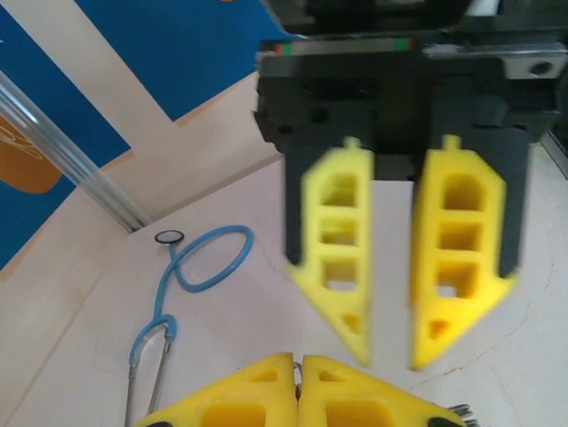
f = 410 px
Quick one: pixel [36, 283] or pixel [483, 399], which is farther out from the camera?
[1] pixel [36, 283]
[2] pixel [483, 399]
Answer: 1
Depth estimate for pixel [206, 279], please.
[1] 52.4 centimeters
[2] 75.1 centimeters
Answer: 1
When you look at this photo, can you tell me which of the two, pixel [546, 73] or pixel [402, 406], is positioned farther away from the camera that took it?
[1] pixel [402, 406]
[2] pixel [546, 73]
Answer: 2
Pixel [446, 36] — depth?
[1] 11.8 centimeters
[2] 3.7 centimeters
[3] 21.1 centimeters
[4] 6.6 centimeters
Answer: 1
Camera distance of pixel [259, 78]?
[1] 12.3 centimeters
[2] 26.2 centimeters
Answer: 1
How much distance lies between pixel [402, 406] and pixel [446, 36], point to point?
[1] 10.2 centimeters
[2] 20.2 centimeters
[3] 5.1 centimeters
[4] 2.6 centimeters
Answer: 1
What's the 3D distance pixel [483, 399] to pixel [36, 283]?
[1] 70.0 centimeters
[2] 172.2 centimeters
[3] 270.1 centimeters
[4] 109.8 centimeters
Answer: 1
